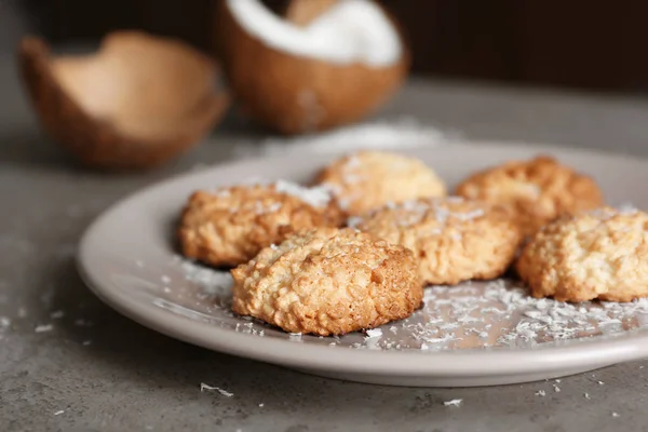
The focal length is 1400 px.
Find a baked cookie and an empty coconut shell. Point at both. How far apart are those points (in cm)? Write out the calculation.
Baked cookie: at (327, 282), depth ≈ 44.2 cm
Empty coconut shell: at (124, 98), depth ≈ 68.5 cm
Gap in the image plane ≈ 12.6 cm
Depth gap = 68.5 − 44.2 = 24.3 cm
Straight-line distance = √(gap in the image plane² + depth gap²) = √(12.6² + 24.3²) = 27.4 cm
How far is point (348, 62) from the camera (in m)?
0.694
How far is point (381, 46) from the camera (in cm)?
72.1
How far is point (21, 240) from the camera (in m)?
0.577
